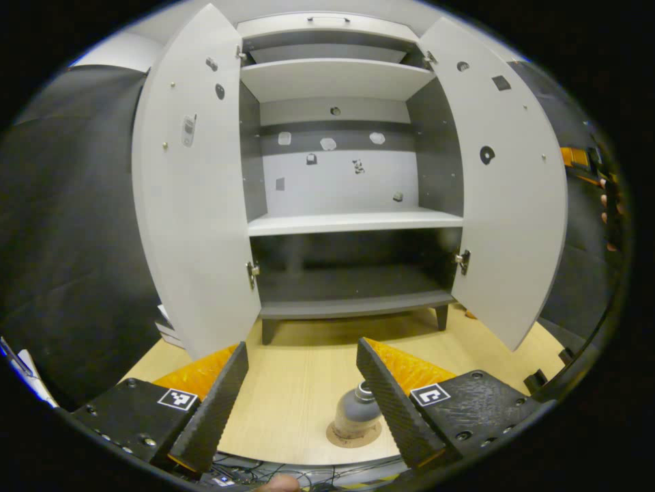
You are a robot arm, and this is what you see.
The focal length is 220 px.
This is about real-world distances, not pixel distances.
Euclidean the spot at [280, 268]–the spot at [252, 234]:
27.1 centimeters
measured depth of the spot at [342, 182]:
62.8 centimeters
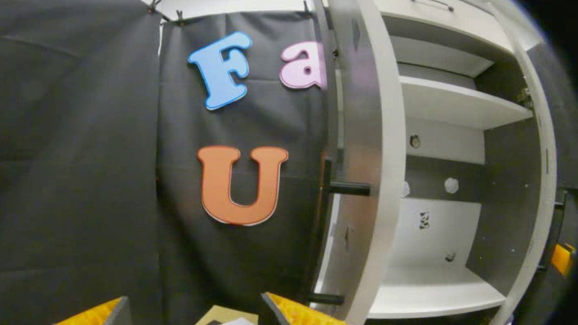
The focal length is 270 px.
Euclidean the spot at [141, 80]–the spot at [314, 145]:
69.2 centimeters
measured depth of the spot at [195, 113]:
98.0 centimeters
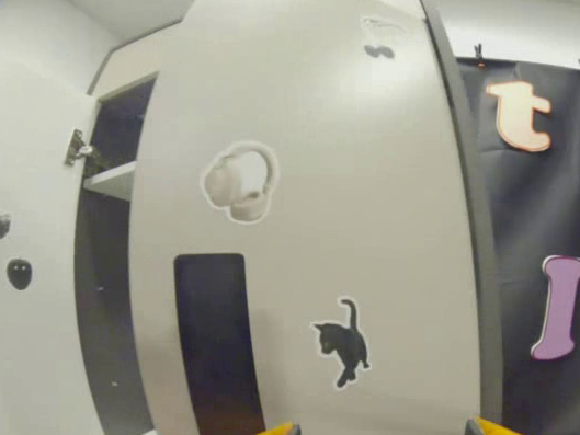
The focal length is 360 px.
Euclidean the cat sticker at pixel [341, 339]–the spot at [503, 168]:
77.6 centimeters
measured depth of the spot at [438, 30]:
34.7 centimeters
